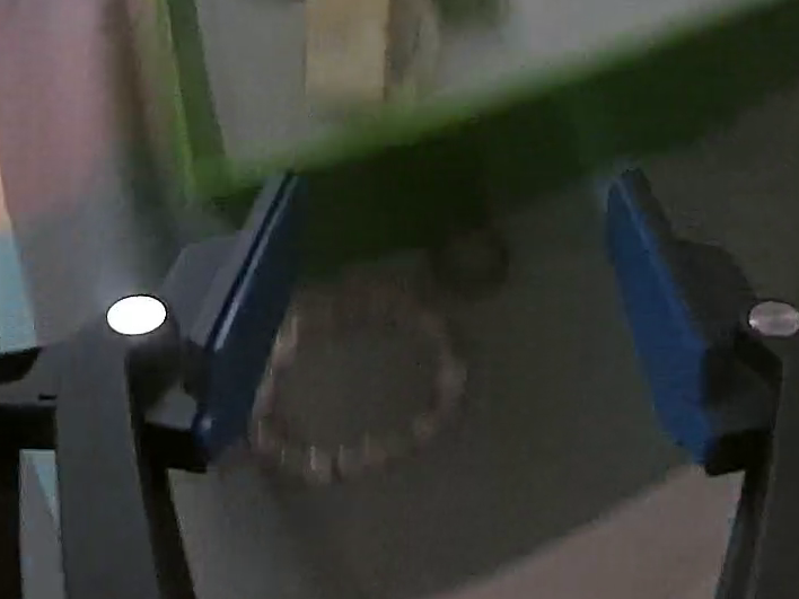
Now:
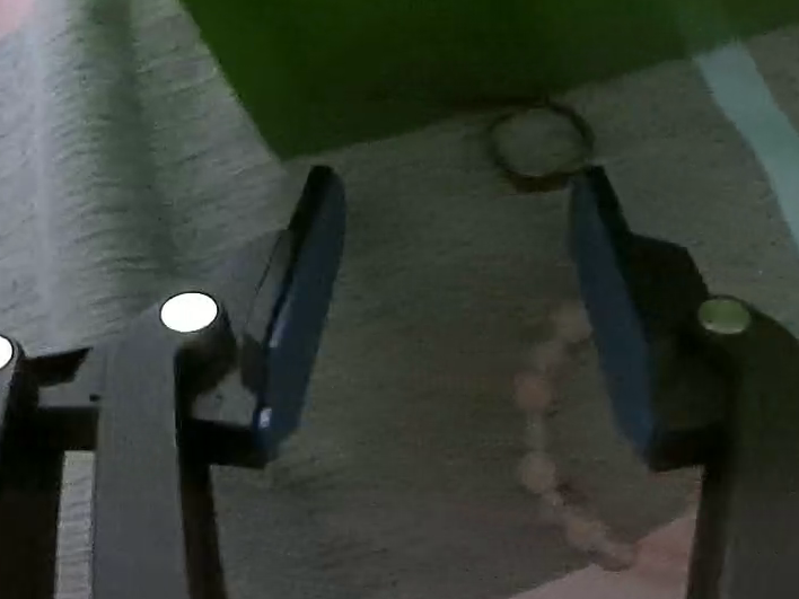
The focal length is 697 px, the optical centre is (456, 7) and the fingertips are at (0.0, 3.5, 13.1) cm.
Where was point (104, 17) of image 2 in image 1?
[144, 198]
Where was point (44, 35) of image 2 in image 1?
[98, 213]
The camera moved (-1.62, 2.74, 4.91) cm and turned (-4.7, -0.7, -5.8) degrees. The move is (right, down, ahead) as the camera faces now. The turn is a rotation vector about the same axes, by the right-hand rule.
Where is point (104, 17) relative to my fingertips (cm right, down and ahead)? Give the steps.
Match in image 1: (144, 198)
Lens distortion: too large to triangulate
Depth ≈ 14.1 cm
Right of the camera ≈ -7.8 cm
Down from the camera ≈ 0.2 cm
From the fingertips = (right, down, depth) − fingertips = (-7.8, 0.2, 14.1) − (0.0, 3.5, 13.1) = (-7.8, -3.3, 1.0) cm
Would closing now pinch that exact spot? no
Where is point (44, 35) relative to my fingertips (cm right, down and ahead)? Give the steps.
Match in image 1: (98, 213)
Lens distortion: too large to triangulate
Depth ≈ 13.6 cm
Right of the camera ≈ -9.2 cm
Down from the camera ≈ 0.6 cm
From the fingertips = (right, down, depth) − fingertips = (-9.2, 0.6, 13.6) − (0.0, 3.5, 13.1) = (-9.2, -2.9, 0.5) cm
Would closing now pinch that exact spot? no
